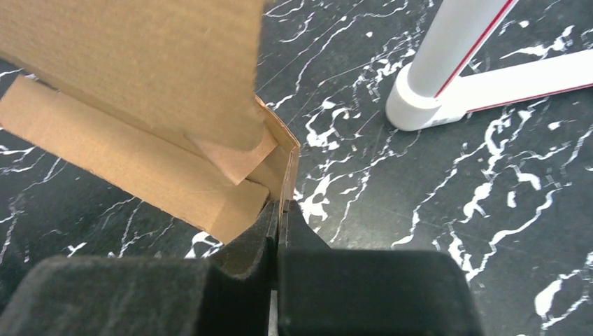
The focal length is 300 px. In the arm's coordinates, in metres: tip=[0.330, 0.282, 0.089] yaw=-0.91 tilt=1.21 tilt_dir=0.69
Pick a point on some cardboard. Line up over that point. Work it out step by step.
Cardboard: at (198, 126)
Going straight down, the gripper lands at: (291, 228)
Gap right in the image: about -0.019 m
Gap up in the image: about 0.013 m
Image right, in the arm's axes = (cos(yaw), sin(yaw)) = (cos(-0.91), sin(-0.91)) = (0.614, -0.790)
Image up, in the arm's axes = (-sin(yaw), cos(yaw)) = (0.790, 0.614)
Move = gap right * image right + gap up * image up = -0.019 * (0.614, -0.790) + 0.013 * (0.790, 0.614) = (-0.001, 0.023) m
Goal = tip + move = (0.330, 0.282) + (-0.001, 0.023) = (0.329, 0.305) m
Length of the move = sqrt((-0.001)^2 + 0.023^2) = 0.023 m
Lined up before the move (within 0.02 m)? 0.023 >= 0.02, so no
